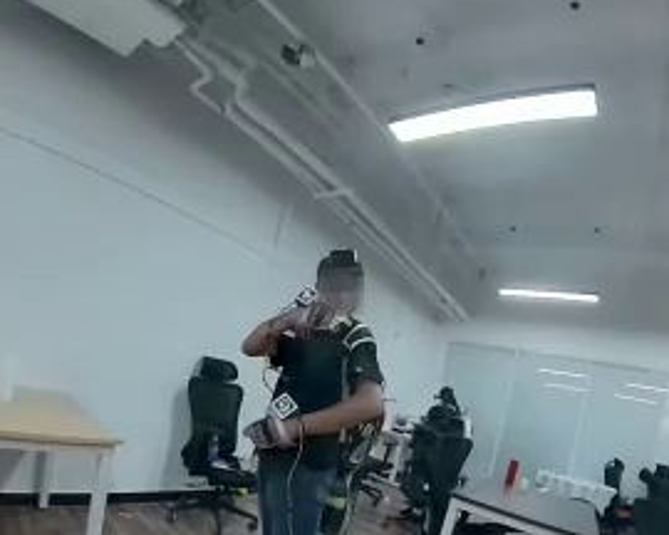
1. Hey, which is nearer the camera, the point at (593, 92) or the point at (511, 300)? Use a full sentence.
Between the point at (593, 92) and the point at (511, 300), the lens is nearest to the point at (593, 92).
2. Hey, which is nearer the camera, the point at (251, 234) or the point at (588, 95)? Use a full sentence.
Between the point at (251, 234) and the point at (588, 95), the lens is nearest to the point at (588, 95).
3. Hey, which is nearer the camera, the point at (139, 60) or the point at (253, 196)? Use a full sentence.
Between the point at (139, 60) and the point at (253, 196), the lens is nearest to the point at (139, 60).
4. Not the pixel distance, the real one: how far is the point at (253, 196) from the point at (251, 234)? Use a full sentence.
The straight-line distance between the point at (253, 196) and the point at (251, 234) is 0.32 meters.
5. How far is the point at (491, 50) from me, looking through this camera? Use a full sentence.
In this image, the depth of the point at (491, 50) is roughly 2.59 meters.
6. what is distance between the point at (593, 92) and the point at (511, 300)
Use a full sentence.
As the crow flies, the point at (593, 92) to the point at (511, 300) is 4.41 meters.
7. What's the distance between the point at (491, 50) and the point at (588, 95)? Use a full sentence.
The direct distance between the point at (491, 50) and the point at (588, 95) works out to 1.11 meters.
